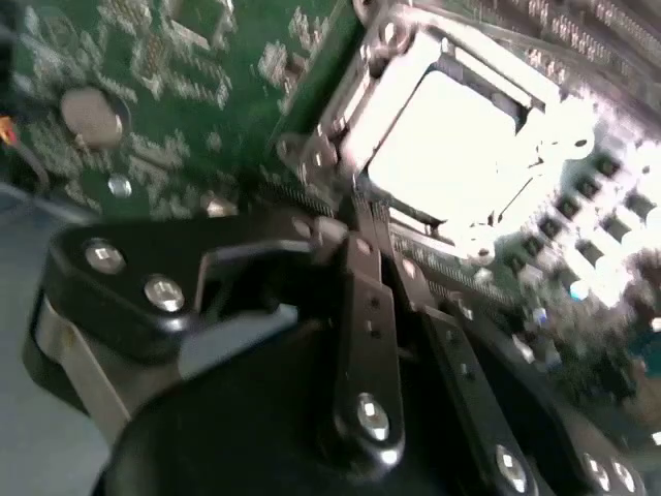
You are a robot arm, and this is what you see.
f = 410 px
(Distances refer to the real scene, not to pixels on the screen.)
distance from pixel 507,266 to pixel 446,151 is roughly 0.066 m
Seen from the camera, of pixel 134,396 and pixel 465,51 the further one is pixel 465,51.
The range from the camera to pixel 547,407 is 0.088 m.
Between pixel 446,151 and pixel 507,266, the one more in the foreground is pixel 446,151.
